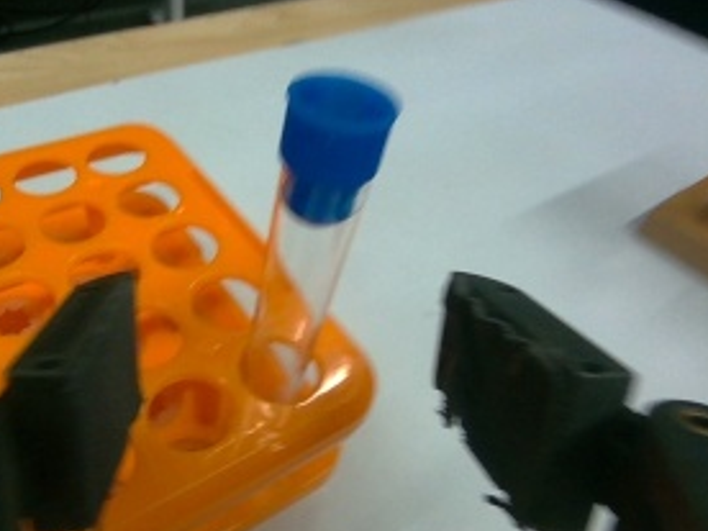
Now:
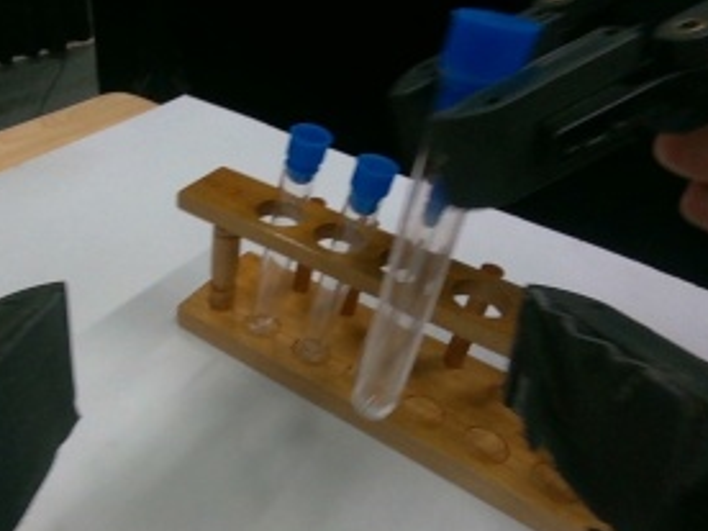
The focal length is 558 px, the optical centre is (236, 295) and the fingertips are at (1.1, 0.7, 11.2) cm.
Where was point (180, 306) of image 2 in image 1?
[651, 213]
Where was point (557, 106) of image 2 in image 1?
out of view
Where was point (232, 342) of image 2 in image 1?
out of view
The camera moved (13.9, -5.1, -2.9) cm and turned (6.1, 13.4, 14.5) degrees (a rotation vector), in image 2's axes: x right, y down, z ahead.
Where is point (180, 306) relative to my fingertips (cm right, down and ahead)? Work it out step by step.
In image 1: (651, 213)
Lens distortion: small
Without the rotation = (651, 213) rotated by (-6.1, -13.4, -14.5) degrees = (451, 207)
Shift in x = 451 - 180 = 271 px
Pixels from centre = 451 - 236 = 215 px
Depth = (focal length · move right - pixels from centre · move ahead) / shift = (558 · 13.9 - 215 · (-2.9)) / 271 = (7756.2 - (-623.5)) / 271 = 8379.7 / 271 = 30.9 cm
Right of the camera = (x - centre x) · depth / focal length = (180 - 236) · 30.9 / 558 = -3.1 cm
Down from the camera = (y - centre y) · depth / focal length = (306 - 295) · 30.9 / 558 = 0.6 cm
From the fingertips = (right, down, depth) - fingertips = (-3.1, 0.6, 30.9) - (1.1, 0.7, 11.2) = (-4.2, -0.1, 19.7) cm
Would the fingertips close on that exact spot? no
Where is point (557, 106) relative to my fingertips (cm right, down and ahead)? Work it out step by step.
In image 1: out of view, so can't triangulate
Depth by eye ≈ 10.7 cm
Right of the camera = (x - centre x) · depth / focal length = (557 - 236) · 10.7 / 558 = 6.2 cm
Down from the camera = (y - centre y) · depth / focal length = (106 - 295) · 10.7 / 558 = -3.6 cm
From the fingertips = (right, down, depth) - fingertips = (6.2, -3.6, 10.7) - (1.1, 0.7, 11.2) = (5.1, -4.3, -0.5) cm
Would the fingertips close on that exact spot? no
